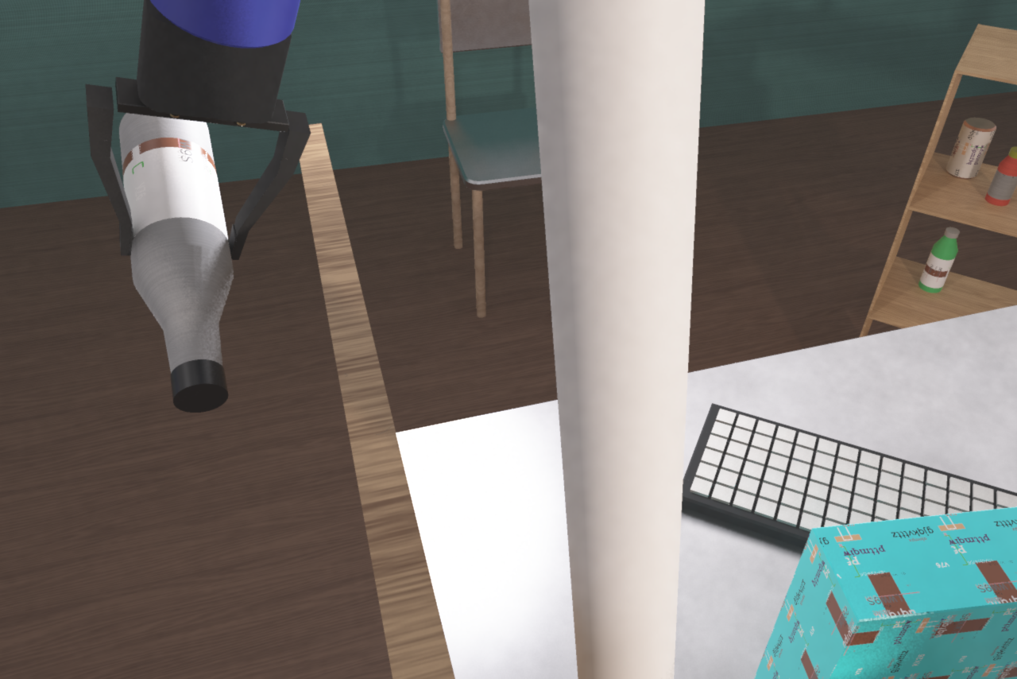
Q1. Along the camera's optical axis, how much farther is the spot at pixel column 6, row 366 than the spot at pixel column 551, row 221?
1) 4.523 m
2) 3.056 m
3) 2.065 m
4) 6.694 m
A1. 3

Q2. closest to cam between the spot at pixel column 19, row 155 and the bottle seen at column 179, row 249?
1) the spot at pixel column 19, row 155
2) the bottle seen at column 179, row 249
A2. 2

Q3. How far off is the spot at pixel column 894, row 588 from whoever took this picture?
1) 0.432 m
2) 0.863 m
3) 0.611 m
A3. 1

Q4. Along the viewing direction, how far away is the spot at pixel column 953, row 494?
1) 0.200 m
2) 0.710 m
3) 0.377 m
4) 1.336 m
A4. 2

